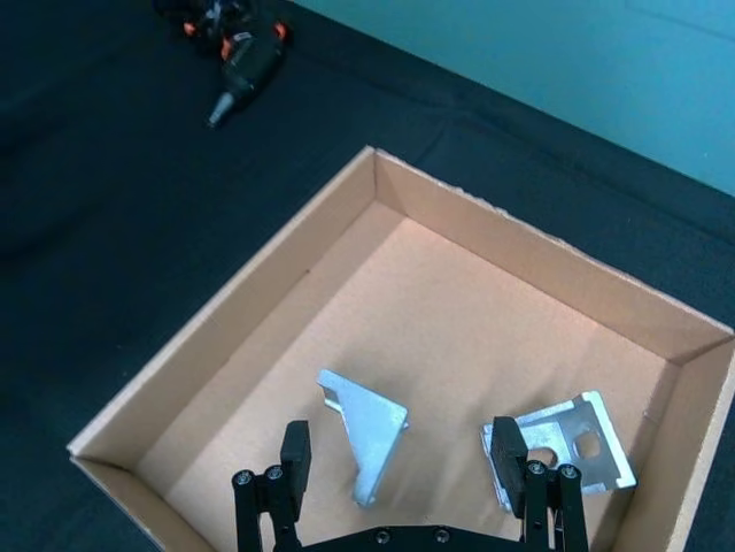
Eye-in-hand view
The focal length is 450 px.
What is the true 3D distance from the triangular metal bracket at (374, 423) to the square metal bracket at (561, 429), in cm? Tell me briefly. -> roughly 8.6 centimeters
